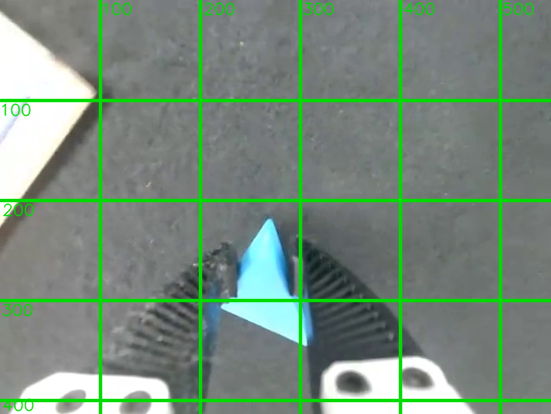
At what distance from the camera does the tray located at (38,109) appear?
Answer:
That's 0.115 metres.
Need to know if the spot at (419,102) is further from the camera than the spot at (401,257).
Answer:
no
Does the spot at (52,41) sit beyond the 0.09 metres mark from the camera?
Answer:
yes
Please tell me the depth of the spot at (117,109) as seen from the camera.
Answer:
Approximately 0.119 metres.
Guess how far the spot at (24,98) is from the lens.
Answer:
Close to 0.114 metres.
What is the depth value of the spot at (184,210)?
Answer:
Looks like 0.134 metres.
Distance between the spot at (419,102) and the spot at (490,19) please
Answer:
Around 0.030 metres, point to point.
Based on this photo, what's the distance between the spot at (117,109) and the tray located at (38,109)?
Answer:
It comes to 0.022 metres.
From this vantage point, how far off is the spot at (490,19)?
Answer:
The spot at (490,19) sits about 0.115 metres away.
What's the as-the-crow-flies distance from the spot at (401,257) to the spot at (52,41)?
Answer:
0.133 metres or so.
